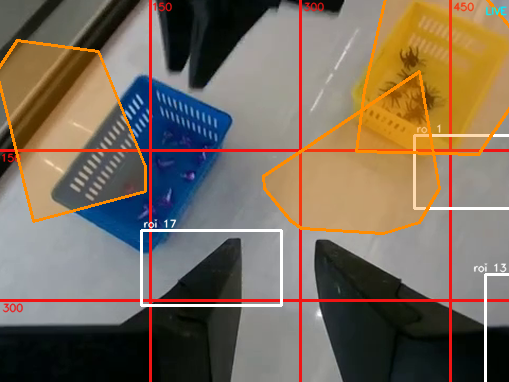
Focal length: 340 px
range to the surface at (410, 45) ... 420 mm.
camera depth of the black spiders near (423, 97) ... 400 mm.
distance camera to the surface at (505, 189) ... 370 mm.
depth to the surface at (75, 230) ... 359 mm.
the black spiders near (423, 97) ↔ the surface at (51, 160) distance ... 434 mm.
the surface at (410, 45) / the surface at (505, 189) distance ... 199 mm.
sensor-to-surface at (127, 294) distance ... 338 mm.
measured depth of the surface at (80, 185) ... 338 mm.
